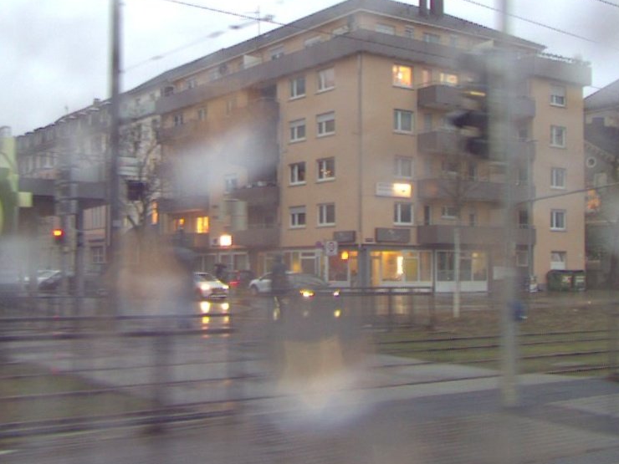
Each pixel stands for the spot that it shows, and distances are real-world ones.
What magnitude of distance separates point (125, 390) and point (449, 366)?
640 cm

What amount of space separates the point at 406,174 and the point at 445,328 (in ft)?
114

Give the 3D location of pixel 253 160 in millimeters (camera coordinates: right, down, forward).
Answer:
(-4124, -4969, 59923)

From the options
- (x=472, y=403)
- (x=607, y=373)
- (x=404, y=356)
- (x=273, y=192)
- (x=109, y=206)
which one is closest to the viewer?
(x=472, y=403)

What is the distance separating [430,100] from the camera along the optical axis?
54111 millimetres

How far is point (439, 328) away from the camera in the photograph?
61.5 feet

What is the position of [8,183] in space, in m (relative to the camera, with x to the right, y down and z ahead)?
(-12.67, -2.00, 33.30)

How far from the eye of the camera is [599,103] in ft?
274

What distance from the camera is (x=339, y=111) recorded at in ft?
170

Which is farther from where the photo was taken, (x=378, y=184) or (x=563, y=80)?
(x=563, y=80)

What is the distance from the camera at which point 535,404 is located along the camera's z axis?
28.0ft

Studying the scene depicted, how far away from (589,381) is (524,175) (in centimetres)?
5009

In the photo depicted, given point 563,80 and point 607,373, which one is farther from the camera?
point 563,80

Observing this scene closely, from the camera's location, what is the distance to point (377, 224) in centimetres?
5284

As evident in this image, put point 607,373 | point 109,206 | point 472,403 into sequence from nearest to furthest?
point 472,403
point 607,373
point 109,206

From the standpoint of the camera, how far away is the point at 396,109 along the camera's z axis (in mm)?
52663

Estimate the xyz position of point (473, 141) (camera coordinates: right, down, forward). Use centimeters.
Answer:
(159, -86, 855)

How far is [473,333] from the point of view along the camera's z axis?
17.8 m

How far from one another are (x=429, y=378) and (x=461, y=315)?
1359cm

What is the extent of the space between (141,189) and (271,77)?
4413 centimetres

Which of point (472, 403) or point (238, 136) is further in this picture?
point (238, 136)

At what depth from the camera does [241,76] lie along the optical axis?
58.8 metres

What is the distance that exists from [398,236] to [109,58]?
3869cm
